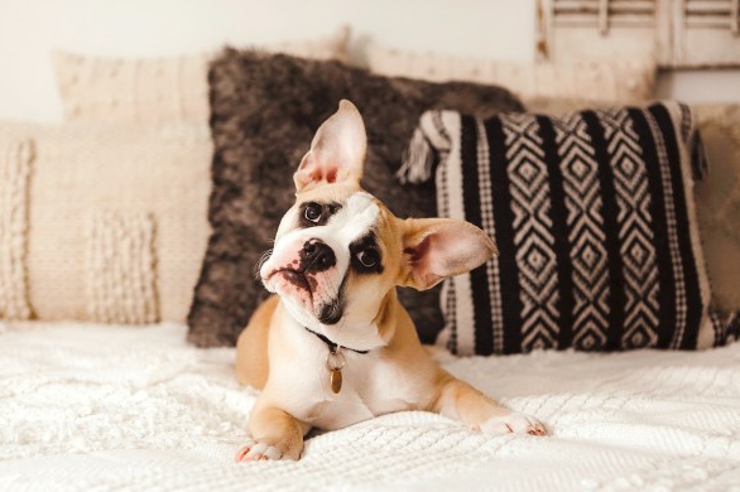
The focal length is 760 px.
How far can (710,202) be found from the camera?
5.81 feet

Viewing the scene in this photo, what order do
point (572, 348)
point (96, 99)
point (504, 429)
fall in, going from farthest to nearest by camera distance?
1. point (96, 99)
2. point (572, 348)
3. point (504, 429)

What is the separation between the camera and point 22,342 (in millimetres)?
1558

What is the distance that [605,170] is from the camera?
5.24ft

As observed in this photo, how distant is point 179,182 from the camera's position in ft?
5.88

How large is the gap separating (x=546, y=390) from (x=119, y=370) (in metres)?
0.76

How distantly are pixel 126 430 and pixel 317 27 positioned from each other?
153 centimetres

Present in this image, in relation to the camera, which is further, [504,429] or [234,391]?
[234,391]

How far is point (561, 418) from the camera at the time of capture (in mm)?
1149

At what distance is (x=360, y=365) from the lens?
1.23 meters

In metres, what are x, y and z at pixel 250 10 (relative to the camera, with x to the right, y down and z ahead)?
(-0.35, -0.70, 2.27)

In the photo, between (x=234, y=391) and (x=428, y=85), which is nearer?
(x=234, y=391)

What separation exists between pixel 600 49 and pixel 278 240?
143cm

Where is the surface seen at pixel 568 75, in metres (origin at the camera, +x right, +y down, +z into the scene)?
(0.54, -0.46, 2.07)

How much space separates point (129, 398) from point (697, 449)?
84 centimetres

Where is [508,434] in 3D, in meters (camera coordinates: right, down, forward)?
(0.20, 0.27, 1.08)

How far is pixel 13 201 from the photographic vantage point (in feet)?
5.74

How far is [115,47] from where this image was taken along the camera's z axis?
7.44 ft

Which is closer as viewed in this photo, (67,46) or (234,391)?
(234,391)

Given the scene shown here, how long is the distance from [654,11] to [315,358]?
62.4 inches

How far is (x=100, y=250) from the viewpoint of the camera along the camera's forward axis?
1735mm

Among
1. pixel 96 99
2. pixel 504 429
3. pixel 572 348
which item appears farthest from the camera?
pixel 96 99

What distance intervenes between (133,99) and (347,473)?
140 centimetres
